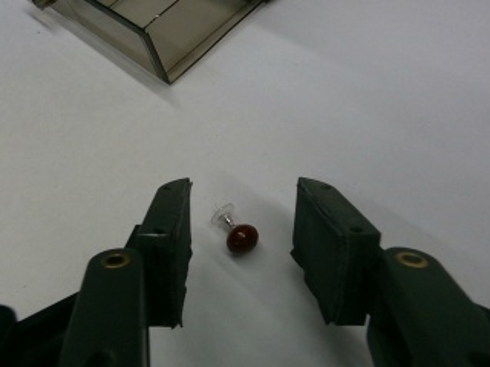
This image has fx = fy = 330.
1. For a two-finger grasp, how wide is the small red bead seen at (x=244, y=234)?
1.0 centimeters
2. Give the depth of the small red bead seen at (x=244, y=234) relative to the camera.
11.0 centimeters
